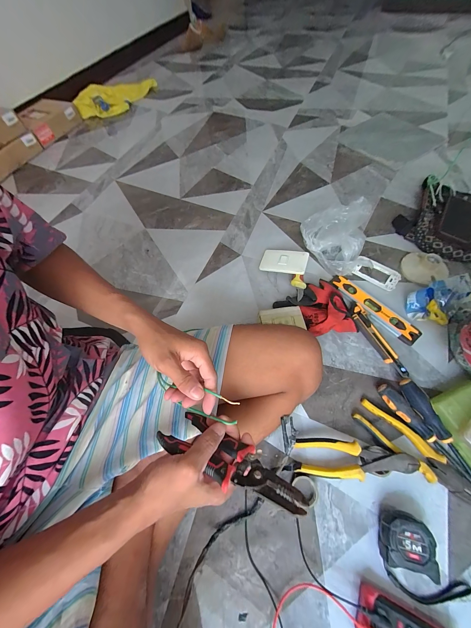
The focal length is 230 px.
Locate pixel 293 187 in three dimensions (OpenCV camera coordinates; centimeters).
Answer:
(20.6, -45.1, 80.2)

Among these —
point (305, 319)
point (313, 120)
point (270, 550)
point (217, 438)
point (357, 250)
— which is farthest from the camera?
point (313, 120)

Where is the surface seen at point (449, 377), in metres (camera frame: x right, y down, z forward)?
(0.433, 0.129, 0.456)

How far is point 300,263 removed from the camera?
575 millimetres

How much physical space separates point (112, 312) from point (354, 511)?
1.614 feet

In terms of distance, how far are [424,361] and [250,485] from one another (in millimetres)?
463

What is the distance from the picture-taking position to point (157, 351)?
0.266 m

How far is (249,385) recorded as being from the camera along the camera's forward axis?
0.349m

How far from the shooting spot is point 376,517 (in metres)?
0.366

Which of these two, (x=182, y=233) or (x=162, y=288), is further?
(x=182, y=233)

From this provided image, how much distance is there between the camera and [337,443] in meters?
0.391

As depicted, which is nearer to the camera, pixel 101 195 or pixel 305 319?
pixel 305 319

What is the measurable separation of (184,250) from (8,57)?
1187 millimetres

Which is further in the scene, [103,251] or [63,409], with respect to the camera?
[103,251]

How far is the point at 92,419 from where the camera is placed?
0.310 m

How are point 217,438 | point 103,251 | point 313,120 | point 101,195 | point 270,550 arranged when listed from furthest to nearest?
point 313,120 → point 101,195 → point 103,251 → point 270,550 → point 217,438

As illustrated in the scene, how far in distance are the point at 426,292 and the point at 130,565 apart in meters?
0.708

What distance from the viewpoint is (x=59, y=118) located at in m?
1.050

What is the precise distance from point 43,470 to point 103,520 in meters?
0.108

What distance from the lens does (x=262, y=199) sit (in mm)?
769

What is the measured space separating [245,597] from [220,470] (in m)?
0.276

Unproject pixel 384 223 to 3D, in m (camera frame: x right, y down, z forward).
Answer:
(0.452, -0.275, 0.685)

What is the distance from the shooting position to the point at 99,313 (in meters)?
0.313
